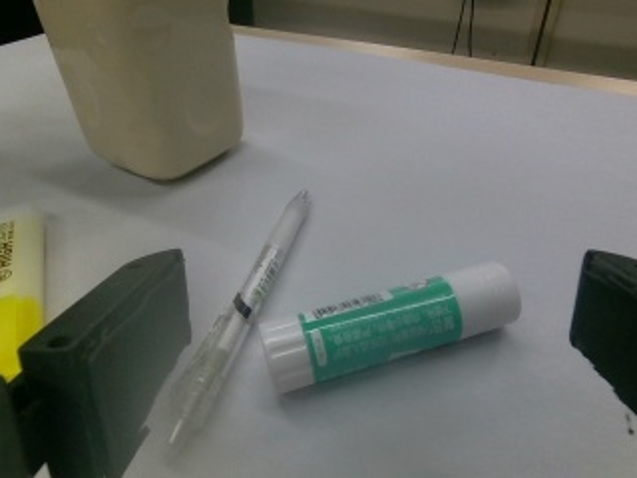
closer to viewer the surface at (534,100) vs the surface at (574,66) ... surface at (534,100)
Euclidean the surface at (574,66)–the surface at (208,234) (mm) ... 1457
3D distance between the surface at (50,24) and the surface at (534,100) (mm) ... 325
